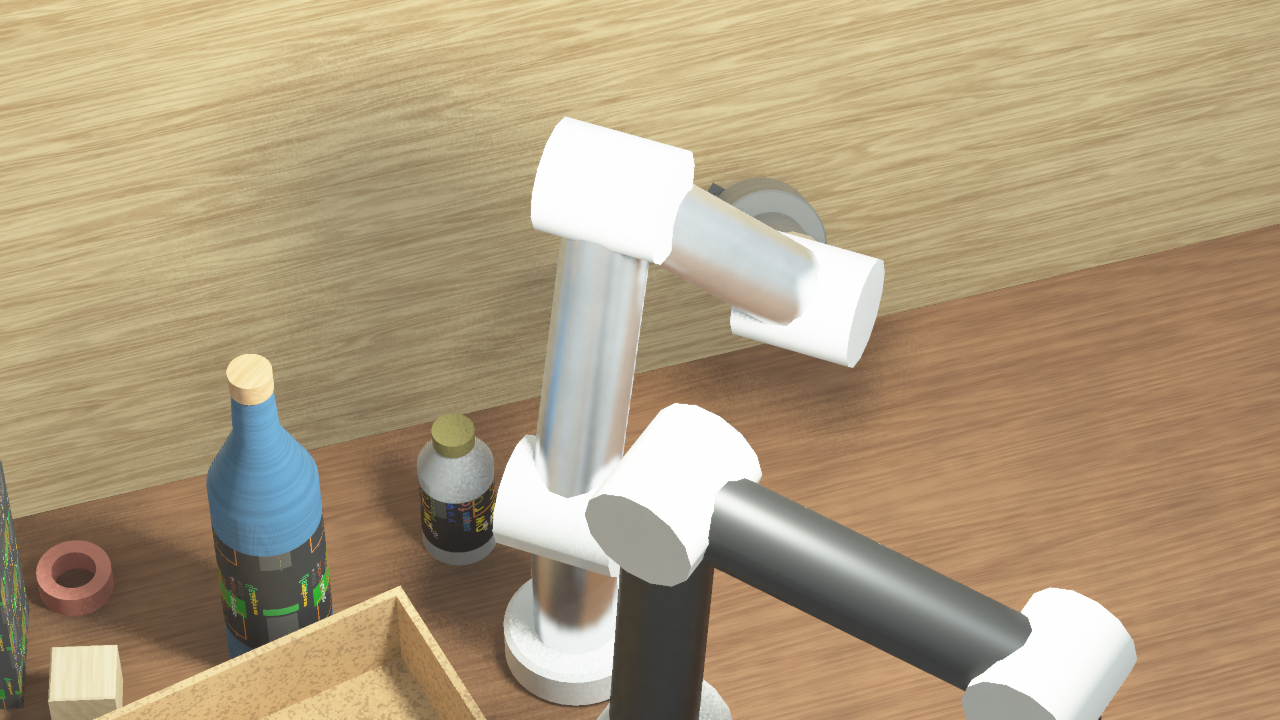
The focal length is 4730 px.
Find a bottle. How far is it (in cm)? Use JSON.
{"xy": [456, 492], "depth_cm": 331.6}
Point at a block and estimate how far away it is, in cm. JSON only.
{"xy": [84, 682], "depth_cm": 326.3}
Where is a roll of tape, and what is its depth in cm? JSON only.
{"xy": [67, 561], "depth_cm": 337.5}
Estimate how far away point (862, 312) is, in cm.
321.0
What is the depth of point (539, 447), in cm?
316.8
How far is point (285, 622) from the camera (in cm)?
326.0
